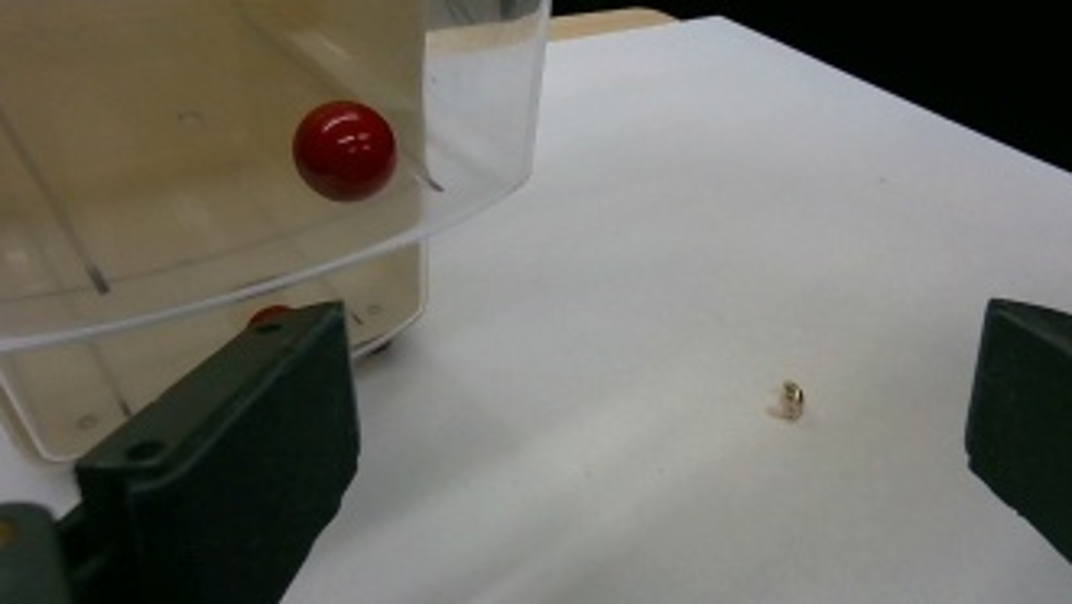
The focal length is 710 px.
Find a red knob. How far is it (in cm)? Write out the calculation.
Location: (345, 151)
Opposite edges: (293, 151), (394, 151)
Size in pixels = 394 - 293 = 101 px
Physical size ≈ 1.6 cm
Depth = focal length × physical size / size in pixels = 710 × 1.6 / 101 = 11.2 cm
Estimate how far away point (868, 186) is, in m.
0.46
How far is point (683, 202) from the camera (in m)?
0.41
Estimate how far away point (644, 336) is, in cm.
30.7
